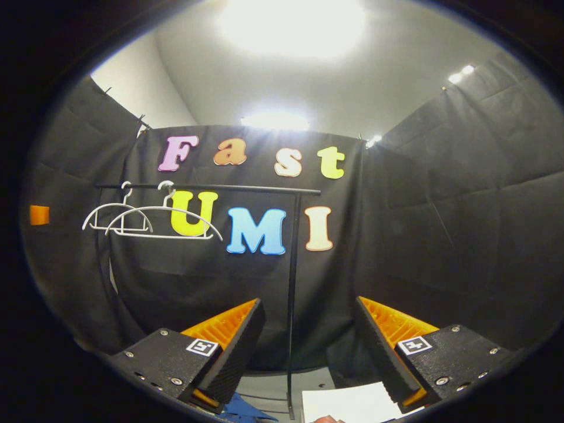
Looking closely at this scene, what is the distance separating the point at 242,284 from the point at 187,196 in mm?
706

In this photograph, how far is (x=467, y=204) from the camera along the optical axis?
1.131 ft

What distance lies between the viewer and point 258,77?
1868 mm

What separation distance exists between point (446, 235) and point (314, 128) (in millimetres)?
2983

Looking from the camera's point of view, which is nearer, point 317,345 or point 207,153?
point 317,345

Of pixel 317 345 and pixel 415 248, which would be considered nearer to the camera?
pixel 415 248

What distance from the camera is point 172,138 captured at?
1.18 meters

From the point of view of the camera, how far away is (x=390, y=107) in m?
1.93

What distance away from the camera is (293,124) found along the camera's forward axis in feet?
9.35

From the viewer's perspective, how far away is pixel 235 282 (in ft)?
3.26

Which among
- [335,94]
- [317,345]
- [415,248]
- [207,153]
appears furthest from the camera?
[335,94]

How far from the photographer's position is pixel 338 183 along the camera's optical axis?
1183 mm

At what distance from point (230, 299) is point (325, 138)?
1373 mm

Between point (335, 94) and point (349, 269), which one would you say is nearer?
point (349, 269)

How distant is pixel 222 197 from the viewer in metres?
1.13

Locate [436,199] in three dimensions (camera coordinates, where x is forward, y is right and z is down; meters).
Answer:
(0.501, 0.545, -0.054)

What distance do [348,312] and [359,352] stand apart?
32.9 centimetres

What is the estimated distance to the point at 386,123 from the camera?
7.502 feet

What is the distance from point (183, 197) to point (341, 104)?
2.43 meters

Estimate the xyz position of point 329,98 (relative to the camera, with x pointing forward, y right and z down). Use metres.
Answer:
(2.113, 0.583, -1.797)

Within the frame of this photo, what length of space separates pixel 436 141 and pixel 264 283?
117.6 cm

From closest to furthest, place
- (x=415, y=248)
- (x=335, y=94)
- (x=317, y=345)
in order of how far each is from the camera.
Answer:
(x=415, y=248) → (x=317, y=345) → (x=335, y=94)

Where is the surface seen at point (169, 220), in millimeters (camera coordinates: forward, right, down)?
(1059, -734, 56)
